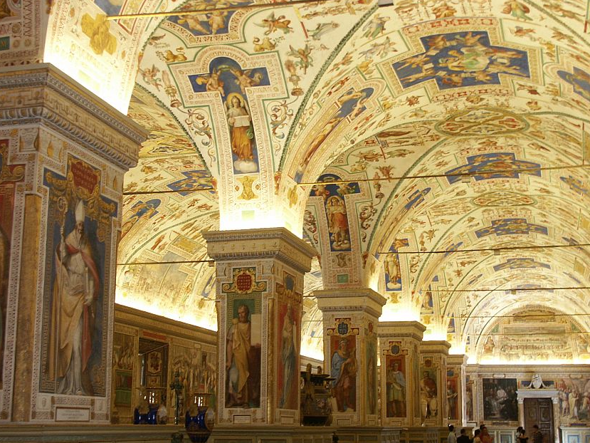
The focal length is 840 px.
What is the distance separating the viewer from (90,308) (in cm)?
883

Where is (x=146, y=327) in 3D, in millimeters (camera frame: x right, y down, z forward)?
(-4671, 3357, 26301)

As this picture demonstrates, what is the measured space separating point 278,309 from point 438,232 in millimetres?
13547

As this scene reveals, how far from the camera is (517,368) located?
150 feet

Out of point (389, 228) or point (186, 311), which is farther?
point (186, 311)

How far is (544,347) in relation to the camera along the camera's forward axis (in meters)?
46.2

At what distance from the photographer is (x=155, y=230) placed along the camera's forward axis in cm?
2638

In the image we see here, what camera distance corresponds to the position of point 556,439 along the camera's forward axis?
44091 mm

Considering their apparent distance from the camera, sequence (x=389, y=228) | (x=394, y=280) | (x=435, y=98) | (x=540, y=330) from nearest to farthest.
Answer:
1. (x=435, y=98)
2. (x=389, y=228)
3. (x=394, y=280)
4. (x=540, y=330)

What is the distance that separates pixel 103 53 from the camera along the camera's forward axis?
9572 millimetres

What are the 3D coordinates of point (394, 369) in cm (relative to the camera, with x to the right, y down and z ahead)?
(315, 467, 2637)

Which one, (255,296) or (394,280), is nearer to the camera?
(255,296)

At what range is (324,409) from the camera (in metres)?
16.6

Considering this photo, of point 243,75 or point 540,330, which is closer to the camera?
point 243,75

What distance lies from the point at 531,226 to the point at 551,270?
26.6 ft

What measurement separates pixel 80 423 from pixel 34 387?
30.0 inches

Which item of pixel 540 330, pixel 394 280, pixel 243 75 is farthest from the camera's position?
pixel 540 330

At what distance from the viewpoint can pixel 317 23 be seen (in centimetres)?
1330

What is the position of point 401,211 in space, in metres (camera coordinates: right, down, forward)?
(2.85, -0.26, 22.54)

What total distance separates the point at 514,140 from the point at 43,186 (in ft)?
47.4

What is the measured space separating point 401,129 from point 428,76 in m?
2.69

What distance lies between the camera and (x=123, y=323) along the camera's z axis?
24.9 metres

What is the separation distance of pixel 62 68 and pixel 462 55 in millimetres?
8658
